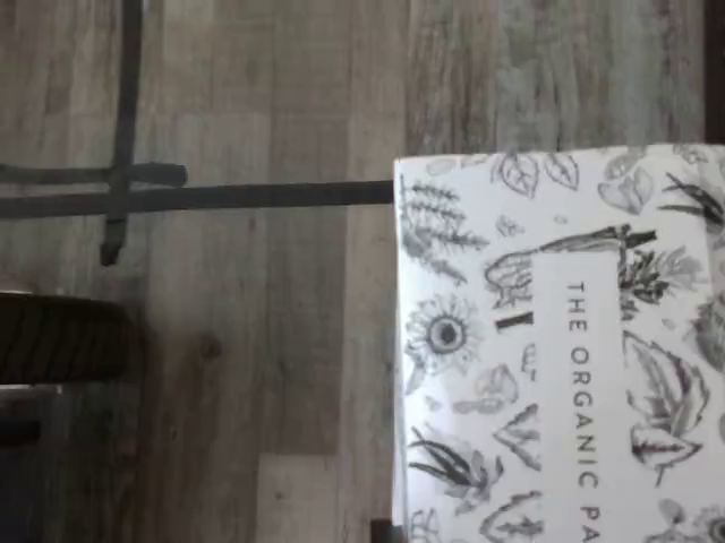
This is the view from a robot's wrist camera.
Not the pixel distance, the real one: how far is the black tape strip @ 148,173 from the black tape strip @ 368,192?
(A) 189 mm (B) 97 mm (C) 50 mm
(A) 189 mm
